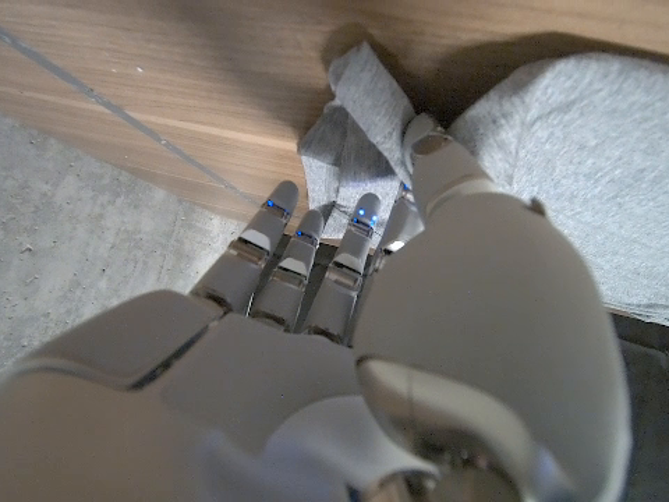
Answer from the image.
What's the z-distance of point (7, 221) from the camera? Measure in cm. Approx. 38.8 centimeters
In this picture, how far from the camera is point (140, 38)? Measure in cm. Approx. 15.8 centimeters
Tell me how far it is between point (481, 59) and point (66, 225). Measure in cm. Approx. 54.8 centimeters
I'm trying to tell which is farther from the camera, point (339, 289) or point (659, 459). Point (659, 459)
Looking at this photo, is point (66, 225) or point (658, 403) farther from where the picture was taken? Point (658, 403)
